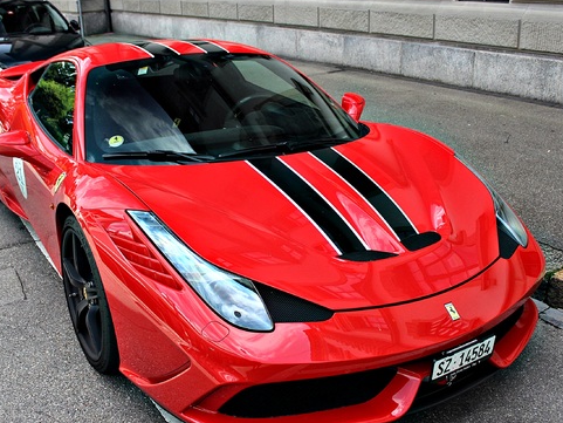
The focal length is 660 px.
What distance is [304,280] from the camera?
94.8 inches

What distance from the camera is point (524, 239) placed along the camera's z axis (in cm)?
306

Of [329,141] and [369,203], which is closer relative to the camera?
[369,203]

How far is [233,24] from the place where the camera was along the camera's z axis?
44.3 ft

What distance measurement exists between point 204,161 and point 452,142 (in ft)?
12.5

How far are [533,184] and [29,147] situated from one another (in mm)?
3690

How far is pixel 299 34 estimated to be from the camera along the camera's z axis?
11660 mm

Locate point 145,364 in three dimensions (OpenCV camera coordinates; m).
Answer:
(-0.53, 0.60, 2.54)

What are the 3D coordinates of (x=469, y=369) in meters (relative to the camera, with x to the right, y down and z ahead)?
(0.72, 0.61, 2.55)

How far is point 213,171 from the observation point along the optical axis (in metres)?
3.02

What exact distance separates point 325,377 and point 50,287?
7.69 feet

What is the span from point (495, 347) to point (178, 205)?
1426mm

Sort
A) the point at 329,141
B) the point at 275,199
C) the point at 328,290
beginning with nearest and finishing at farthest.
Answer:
the point at 328,290
the point at 275,199
the point at 329,141

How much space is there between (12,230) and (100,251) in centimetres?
256

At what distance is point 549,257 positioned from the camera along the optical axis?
394 centimetres

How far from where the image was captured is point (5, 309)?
12.2 ft

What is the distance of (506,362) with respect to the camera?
268 centimetres

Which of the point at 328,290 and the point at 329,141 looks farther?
the point at 329,141

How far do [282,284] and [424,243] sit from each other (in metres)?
0.67

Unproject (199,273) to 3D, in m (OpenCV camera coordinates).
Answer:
(-0.30, 0.23, 2.40)

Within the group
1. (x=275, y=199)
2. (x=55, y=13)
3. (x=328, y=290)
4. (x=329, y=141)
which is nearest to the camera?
(x=328, y=290)

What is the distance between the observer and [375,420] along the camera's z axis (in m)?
2.31

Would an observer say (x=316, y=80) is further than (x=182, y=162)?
Yes
